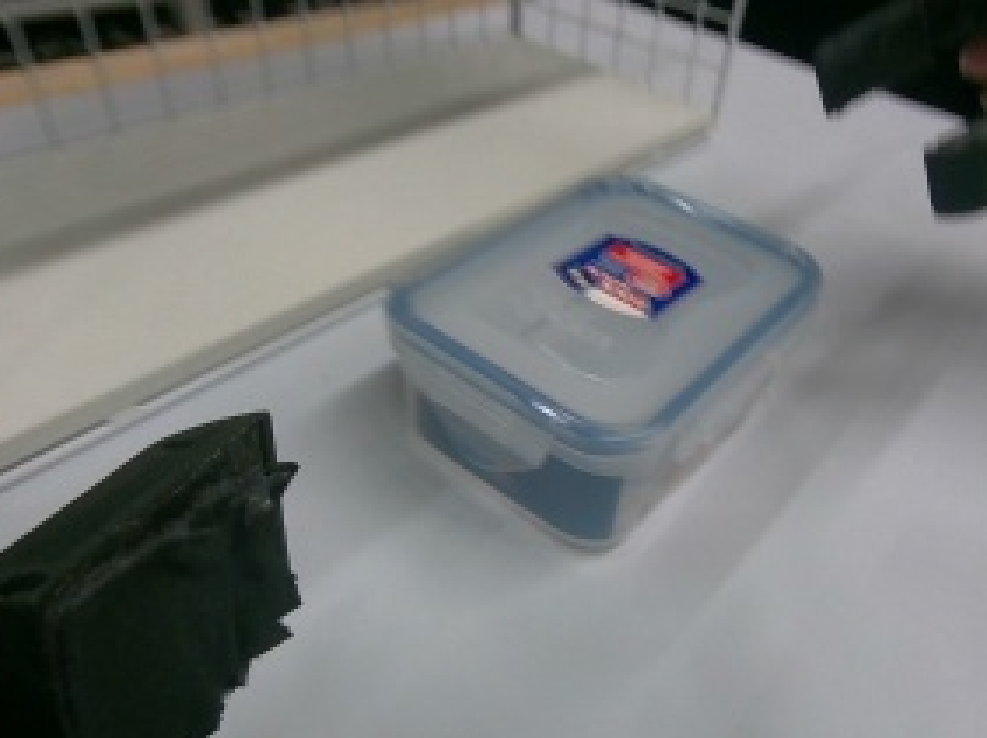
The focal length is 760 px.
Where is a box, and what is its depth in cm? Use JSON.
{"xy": [607, 351], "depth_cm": 20.1}
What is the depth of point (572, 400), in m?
0.187
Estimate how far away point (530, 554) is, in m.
0.211
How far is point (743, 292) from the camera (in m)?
0.230
